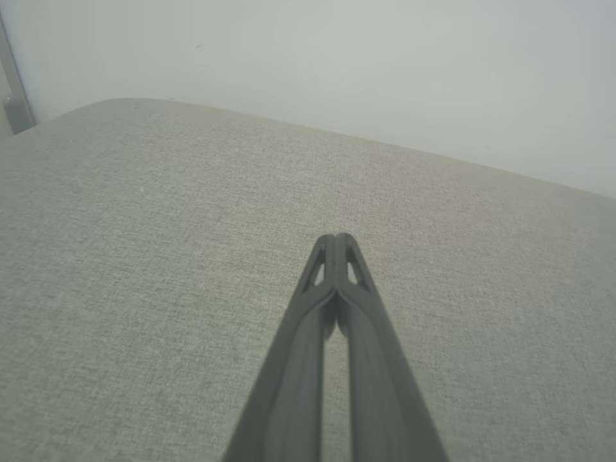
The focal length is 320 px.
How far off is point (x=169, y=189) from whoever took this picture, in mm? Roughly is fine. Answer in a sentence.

The distance from the camera to point (x=169, y=189) comes out to 297mm.

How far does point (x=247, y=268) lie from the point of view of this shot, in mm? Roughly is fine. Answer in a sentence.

Measured from the camera, point (x=247, y=268) is 237mm away.

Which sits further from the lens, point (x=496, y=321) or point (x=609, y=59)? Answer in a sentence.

Of the two, point (x=609, y=59) and point (x=496, y=321), the farther is point (x=609, y=59).

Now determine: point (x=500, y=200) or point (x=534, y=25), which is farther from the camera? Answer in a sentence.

Between point (x=534, y=25) and point (x=500, y=200), the one that lies farther from the camera is point (x=534, y=25).

